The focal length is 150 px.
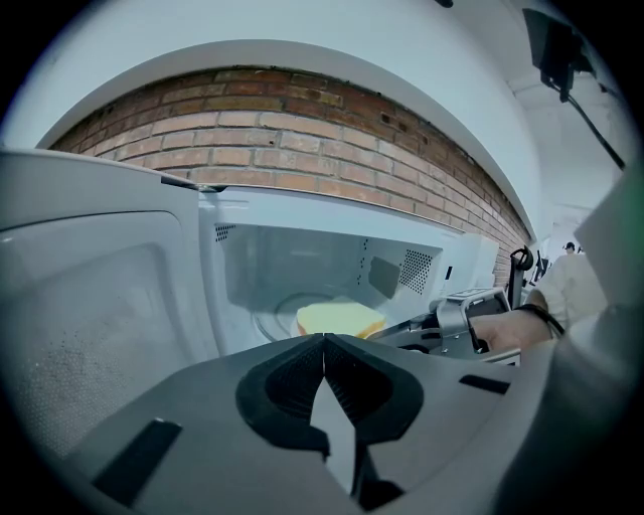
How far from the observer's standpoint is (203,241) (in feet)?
0.375

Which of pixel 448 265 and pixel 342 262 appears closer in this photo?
pixel 448 265

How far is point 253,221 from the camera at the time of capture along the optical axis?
121mm

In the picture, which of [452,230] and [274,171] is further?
[274,171]

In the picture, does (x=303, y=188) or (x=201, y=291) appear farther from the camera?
(x=303, y=188)

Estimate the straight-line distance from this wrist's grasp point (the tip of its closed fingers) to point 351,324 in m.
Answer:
0.122

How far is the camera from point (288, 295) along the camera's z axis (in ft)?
1.182

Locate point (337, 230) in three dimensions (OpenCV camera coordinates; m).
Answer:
(0.015, -0.027, 0.141)

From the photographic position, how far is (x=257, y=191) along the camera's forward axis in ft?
0.379

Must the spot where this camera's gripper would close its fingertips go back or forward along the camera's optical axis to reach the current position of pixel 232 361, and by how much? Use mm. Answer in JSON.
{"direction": "back", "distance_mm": 48}

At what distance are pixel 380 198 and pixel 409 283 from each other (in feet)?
1.032

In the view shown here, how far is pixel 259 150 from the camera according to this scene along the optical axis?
0.341 meters

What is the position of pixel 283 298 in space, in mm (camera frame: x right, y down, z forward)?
(-90, 92, 346)

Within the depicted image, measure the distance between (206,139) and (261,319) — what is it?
491 millimetres

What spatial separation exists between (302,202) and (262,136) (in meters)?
0.379

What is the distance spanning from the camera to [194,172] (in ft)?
1.024

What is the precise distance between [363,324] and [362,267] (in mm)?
217

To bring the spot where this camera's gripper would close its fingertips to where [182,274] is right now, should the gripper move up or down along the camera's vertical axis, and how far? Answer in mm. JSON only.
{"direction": "up", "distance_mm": 43}

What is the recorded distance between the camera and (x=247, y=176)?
352 millimetres

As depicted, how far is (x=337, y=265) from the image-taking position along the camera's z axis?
1.414 feet

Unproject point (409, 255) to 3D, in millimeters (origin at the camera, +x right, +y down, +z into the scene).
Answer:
(159, -6, 254)

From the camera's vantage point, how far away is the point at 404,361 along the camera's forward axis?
62 mm

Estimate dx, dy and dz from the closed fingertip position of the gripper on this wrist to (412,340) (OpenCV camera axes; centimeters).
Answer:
(9.9, 4.3, 4.2)

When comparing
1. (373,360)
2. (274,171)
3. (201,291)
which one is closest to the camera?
(373,360)

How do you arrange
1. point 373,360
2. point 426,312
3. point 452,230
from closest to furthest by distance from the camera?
point 373,360 → point 452,230 → point 426,312

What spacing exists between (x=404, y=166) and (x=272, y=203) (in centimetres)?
53.3

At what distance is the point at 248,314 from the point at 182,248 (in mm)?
210
